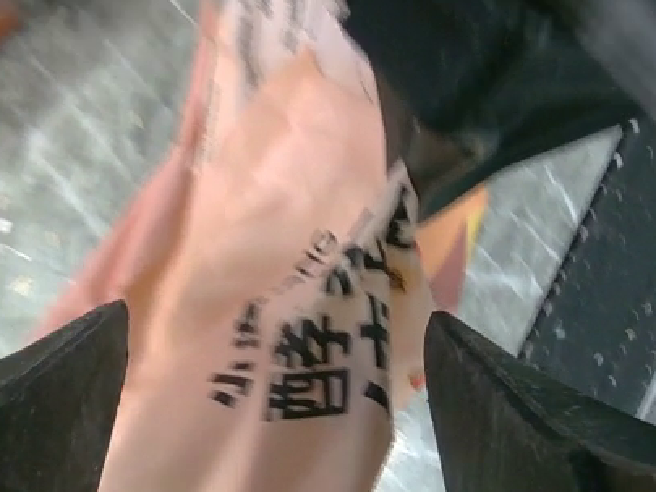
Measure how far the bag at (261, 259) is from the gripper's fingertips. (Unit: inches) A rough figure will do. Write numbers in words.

Two inches.

